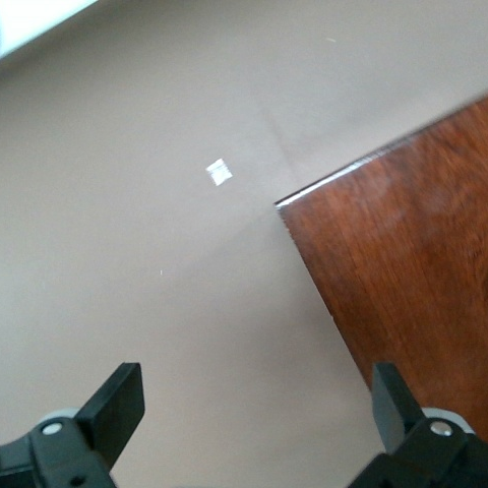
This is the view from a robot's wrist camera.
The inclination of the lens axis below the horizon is 81 deg.
